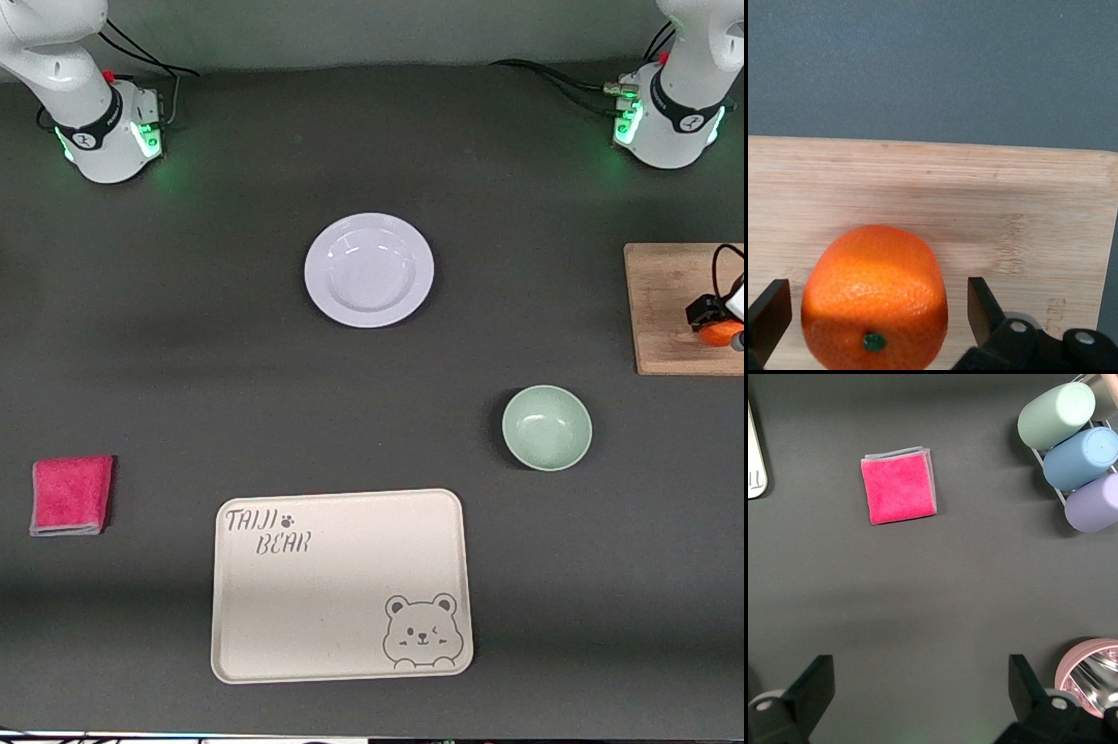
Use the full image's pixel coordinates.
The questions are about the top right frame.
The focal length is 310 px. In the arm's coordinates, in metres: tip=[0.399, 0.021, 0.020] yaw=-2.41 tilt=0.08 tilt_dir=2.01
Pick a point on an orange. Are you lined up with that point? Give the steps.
Orange: pixel (873, 290)
Where the gripper would land: (880, 298)
Offset right in the picture ≈ 0.001 m
Offset up in the picture ≈ 0.027 m
Picture right, in the arm's axes = (cos(yaw), sin(yaw)) = (cos(-2.41), sin(-2.41)) = (-0.744, -0.668)
Picture up, in the arm's axes = (-sin(yaw), cos(yaw)) = (0.668, -0.744)
Move = offset right × picture right + offset up × picture up = 0.001 × (-0.744, -0.668) + 0.027 × (0.668, -0.744) = (0.017, -0.021) m
New position = tip + move = (0.399, 0.021) + (0.017, -0.021) = (0.416, 0.000) m
Length of the move = √(0.017² + (-0.021)²) = 0.027 m
Lined up (within 0.02 m)? 0.027 ≥ 0.02, so no
